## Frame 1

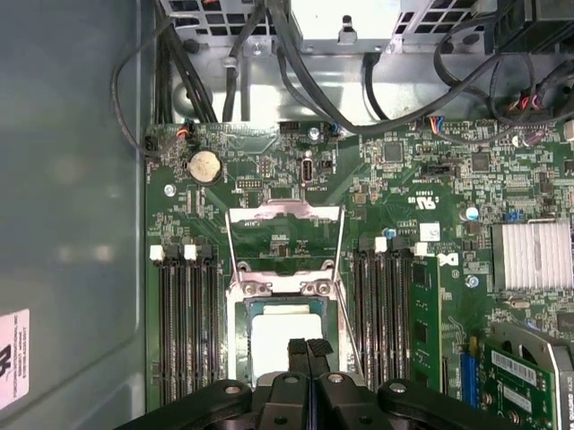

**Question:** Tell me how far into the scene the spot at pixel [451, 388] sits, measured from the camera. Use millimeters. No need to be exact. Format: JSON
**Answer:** {"result_mm": 227}

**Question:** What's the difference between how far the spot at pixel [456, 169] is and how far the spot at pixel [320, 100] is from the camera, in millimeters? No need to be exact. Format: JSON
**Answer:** {"result_mm": 42}

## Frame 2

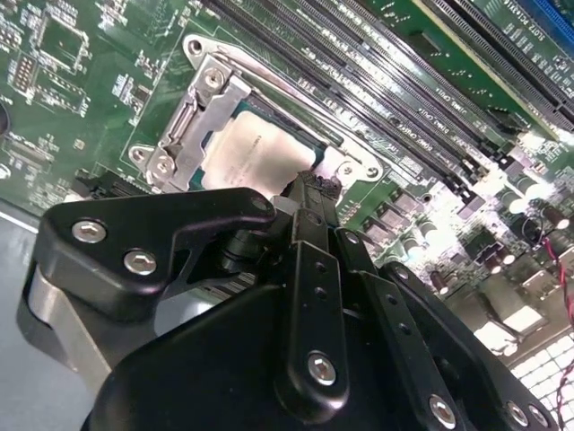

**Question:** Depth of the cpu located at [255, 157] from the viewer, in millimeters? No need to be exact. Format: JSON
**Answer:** {"result_mm": 157}

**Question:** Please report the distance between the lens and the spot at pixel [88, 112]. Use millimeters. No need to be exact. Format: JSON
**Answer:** {"result_mm": 156}

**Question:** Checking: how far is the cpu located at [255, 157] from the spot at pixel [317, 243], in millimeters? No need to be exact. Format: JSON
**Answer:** {"result_mm": 62}

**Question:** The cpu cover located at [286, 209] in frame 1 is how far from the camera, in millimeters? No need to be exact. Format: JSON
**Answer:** {"result_mm": 231}

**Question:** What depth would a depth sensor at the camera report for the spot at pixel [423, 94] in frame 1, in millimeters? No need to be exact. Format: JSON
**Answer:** {"result_mm": 250}

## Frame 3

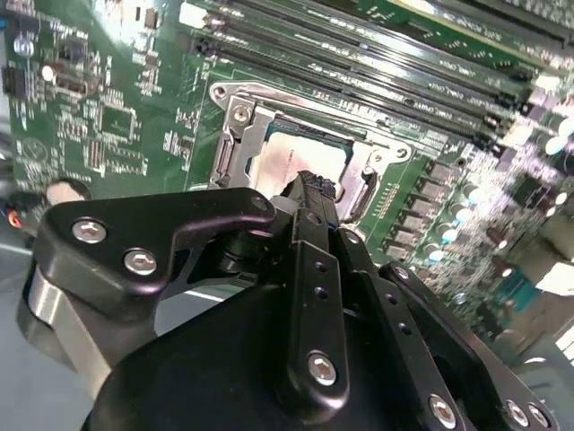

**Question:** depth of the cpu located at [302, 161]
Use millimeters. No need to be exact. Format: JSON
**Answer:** {"result_mm": 175}

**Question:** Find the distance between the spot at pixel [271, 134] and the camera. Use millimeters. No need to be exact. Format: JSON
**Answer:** {"result_mm": 169}

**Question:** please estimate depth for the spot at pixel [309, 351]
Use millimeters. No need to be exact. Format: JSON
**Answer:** {"result_mm": 64}

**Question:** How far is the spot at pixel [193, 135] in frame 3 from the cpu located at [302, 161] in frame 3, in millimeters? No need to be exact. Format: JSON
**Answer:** {"result_mm": 55}

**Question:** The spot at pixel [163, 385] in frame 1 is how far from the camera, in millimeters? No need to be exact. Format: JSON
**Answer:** {"result_mm": 223}

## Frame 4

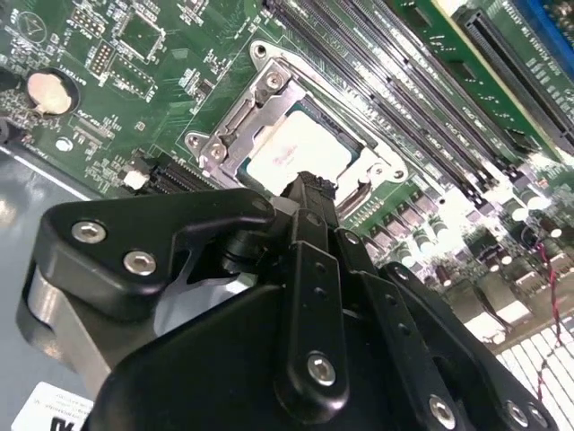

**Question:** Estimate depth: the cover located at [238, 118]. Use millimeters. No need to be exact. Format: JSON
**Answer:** {"result_mm": 172}

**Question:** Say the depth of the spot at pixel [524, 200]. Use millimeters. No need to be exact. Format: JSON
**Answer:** {"result_mm": 191}

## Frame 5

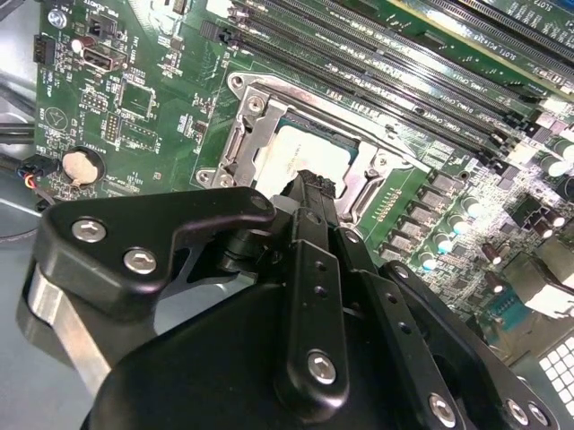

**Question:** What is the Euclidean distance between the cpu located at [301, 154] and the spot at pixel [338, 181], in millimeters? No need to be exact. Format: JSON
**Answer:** {"result_mm": 24}

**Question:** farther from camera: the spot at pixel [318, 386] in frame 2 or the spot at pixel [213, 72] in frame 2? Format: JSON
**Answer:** {"result": "spot at pixel [213, 72] in frame 2"}

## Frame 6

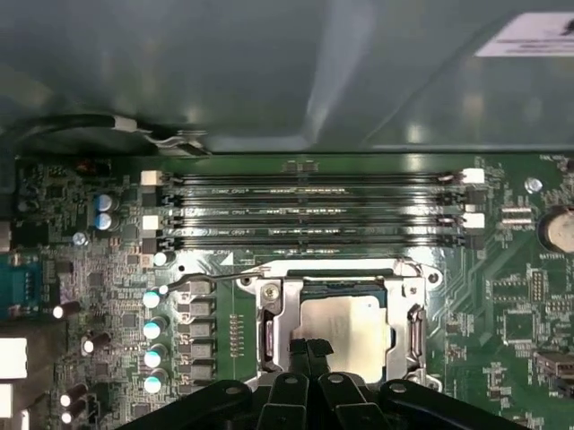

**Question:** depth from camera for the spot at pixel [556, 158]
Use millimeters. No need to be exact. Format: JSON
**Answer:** {"result_mm": 180}

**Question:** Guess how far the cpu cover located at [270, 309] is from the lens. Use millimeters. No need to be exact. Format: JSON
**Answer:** {"result_mm": 176}

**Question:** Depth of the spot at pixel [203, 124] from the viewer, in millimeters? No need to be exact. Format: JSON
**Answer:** {"result_mm": 144}

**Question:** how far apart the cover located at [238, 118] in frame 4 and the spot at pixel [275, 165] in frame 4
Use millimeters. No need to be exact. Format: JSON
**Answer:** {"result_mm": 29}

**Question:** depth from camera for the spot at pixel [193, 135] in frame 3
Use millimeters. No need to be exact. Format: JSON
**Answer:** {"result_mm": 177}

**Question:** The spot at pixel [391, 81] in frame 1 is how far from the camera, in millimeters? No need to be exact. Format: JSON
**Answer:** {"result_mm": 250}

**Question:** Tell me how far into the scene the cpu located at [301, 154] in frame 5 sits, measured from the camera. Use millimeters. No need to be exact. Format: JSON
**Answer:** {"result_mm": 179}

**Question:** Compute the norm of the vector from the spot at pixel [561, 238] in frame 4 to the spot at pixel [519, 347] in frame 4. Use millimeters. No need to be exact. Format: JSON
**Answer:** {"result_mm": 68}

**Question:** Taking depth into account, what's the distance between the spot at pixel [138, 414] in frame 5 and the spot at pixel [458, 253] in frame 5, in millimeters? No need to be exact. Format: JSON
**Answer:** {"result_mm": 202}

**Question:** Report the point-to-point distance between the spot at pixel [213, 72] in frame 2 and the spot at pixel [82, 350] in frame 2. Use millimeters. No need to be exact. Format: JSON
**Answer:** {"result_mm": 111}

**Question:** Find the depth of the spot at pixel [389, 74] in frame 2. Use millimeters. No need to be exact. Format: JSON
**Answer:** {"result_mm": 144}

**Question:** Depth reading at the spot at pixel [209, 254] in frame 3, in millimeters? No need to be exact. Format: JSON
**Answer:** {"result_mm": 108}

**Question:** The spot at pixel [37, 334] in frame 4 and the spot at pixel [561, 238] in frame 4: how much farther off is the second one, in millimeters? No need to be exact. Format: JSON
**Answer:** {"result_mm": 128}

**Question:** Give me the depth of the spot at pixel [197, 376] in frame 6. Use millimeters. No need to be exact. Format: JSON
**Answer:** {"result_mm": 171}

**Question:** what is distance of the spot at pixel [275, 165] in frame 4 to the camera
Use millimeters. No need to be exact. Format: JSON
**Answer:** {"result_mm": 182}

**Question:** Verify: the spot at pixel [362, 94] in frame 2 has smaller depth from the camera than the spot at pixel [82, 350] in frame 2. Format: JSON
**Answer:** {"result": false}

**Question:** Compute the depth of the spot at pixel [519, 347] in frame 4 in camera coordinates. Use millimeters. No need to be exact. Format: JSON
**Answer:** {"result_mm": 204}

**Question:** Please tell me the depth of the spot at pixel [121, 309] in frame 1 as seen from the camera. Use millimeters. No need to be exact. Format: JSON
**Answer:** {"result_mm": 200}

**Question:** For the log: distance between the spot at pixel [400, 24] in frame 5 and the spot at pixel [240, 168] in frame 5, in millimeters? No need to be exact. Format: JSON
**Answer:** {"result_mm": 100}

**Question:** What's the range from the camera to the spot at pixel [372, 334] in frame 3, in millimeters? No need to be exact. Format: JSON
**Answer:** {"result_mm": 85}

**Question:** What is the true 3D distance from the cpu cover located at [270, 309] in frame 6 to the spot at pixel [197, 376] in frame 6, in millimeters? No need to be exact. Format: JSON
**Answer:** {"result_mm": 48}

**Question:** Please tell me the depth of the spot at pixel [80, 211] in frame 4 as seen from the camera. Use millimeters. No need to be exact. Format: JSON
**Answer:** {"result_mm": 74}

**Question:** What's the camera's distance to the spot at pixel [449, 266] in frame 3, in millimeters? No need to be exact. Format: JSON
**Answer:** {"result_mm": 217}

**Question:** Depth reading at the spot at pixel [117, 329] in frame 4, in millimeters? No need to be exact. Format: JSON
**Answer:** {"result_mm": 67}

